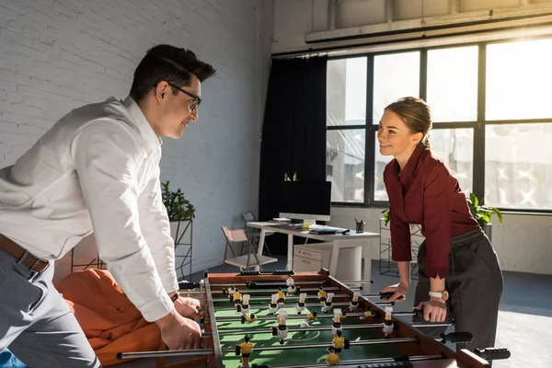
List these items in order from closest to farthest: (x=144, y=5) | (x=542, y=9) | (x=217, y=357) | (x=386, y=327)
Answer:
(x=217, y=357) → (x=386, y=327) → (x=144, y=5) → (x=542, y=9)

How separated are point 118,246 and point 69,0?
133 inches

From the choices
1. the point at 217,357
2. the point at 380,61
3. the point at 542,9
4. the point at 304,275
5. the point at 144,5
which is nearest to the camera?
the point at 217,357

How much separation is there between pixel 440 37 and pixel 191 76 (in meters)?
5.70

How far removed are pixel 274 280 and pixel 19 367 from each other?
3.97 ft

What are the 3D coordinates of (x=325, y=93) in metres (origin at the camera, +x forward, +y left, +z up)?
(6.84, -0.81, 1.50)

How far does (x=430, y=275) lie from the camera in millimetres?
1560

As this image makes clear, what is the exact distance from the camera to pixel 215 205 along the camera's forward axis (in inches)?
232

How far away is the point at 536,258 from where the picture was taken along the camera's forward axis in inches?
227

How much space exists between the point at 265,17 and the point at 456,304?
648cm

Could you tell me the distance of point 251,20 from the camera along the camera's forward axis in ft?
22.2

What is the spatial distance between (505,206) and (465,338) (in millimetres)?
5641

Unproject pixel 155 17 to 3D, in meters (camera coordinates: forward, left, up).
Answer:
(4.66, 1.35, 1.87)

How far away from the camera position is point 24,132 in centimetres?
320

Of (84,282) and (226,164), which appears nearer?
(84,282)

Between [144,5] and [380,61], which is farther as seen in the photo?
[380,61]

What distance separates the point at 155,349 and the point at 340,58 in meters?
5.82

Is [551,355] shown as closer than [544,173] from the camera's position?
Yes

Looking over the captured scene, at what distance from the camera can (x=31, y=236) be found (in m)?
1.15

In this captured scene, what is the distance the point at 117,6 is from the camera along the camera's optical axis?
162 inches

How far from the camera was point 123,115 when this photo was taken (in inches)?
49.2

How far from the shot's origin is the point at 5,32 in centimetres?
302

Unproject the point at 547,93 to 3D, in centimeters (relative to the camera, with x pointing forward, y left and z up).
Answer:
(586, -386, 129)
